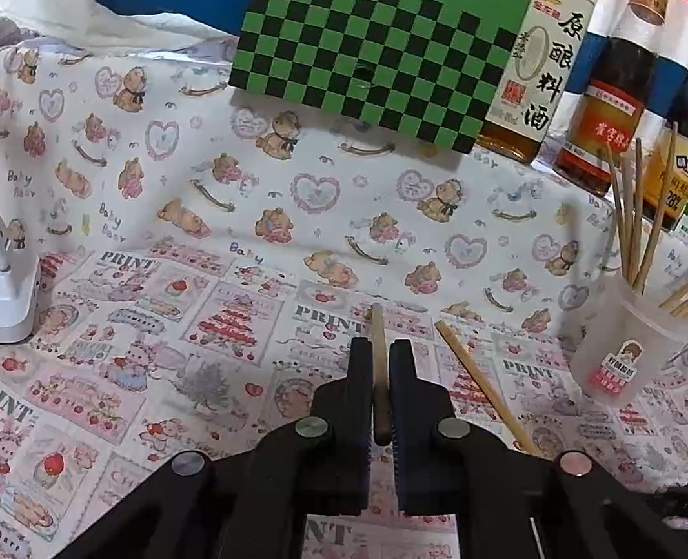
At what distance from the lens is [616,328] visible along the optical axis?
10.69 inches

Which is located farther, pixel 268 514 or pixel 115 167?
pixel 115 167

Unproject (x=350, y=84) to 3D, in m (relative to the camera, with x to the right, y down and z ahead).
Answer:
(0.003, -0.124, 0.232)

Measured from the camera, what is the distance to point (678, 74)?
10.02 inches

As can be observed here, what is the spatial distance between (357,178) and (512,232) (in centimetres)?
13.8

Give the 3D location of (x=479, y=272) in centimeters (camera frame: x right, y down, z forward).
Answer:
(11.7, -0.5, 33.0)

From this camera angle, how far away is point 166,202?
29.7 centimetres

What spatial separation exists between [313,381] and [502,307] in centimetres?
20.2

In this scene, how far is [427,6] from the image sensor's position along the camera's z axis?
0.650 ft

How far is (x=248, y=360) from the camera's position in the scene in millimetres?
239

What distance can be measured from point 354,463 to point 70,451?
0.521 ft

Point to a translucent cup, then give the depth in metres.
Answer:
[625, 346], 0.264 metres

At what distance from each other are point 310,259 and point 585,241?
245mm

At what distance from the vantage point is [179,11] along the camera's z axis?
25.9cm

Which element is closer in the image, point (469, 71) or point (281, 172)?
point (469, 71)

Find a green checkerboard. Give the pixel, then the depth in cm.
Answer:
(377, 34), 21.1 cm

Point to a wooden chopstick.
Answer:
(379, 370)

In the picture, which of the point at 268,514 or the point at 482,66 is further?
the point at 482,66

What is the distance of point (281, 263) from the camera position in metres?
0.328

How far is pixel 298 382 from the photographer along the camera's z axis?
0.776ft
